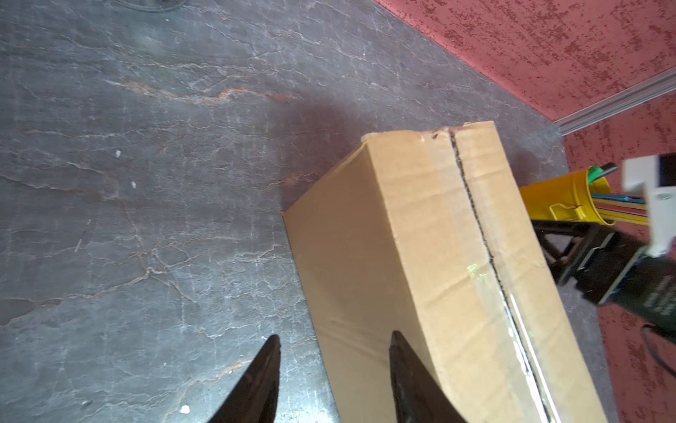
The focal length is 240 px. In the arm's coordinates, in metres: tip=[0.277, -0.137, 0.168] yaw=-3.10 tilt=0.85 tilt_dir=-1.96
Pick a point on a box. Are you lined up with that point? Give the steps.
Box: at (419, 257)
Spot straight below the gripper: (262, 310)
Offset right in the picture ≈ 0.047 m
Offset up in the picture ≈ 0.034 m
Picture right, in the arm's axes = (cos(yaw), sin(yaw)) = (cos(-3.10), sin(-3.10)) = (-0.999, -0.042)
Picture up, in the arm's axes = (-sin(yaw), cos(yaw)) = (0.042, -0.999)
Move = offset right × picture right + offset up × picture up = 0.047 × (-0.999, -0.042) + 0.034 × (0.042, -0.999) = (-0.046, -0.036) m
New position = tip + move = (0.277, -0.137) + (-0.046, -0.036) = (0.231, -0.173) m
Distance to move = √((-0.046)² + (-0.036)²) = 0.058 m
Lined up (within 0.02 m)? 0.058 ≥ 0.02, so no
